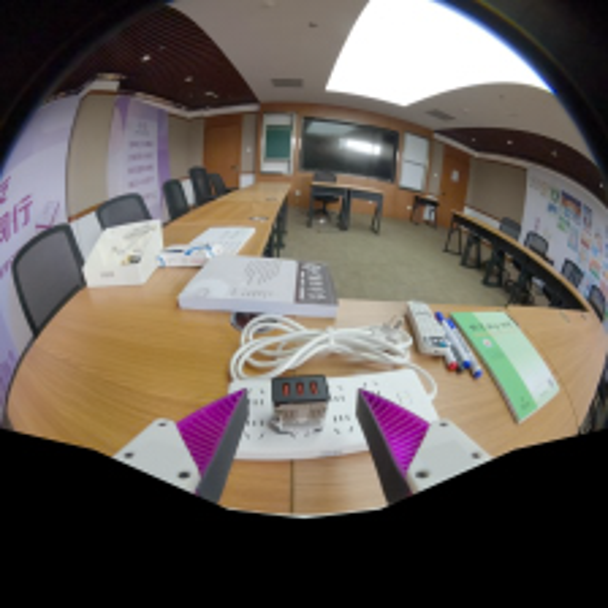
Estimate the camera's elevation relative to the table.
around 23.6 cm
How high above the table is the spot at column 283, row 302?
around 2.3 cm
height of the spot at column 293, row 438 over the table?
around 2.8 cm
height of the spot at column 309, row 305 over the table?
around 2.3 cm
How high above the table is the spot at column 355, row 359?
around 0.0 cm
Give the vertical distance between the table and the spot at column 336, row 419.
around 3.1 cm
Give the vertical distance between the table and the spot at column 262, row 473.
around 0.0 cm
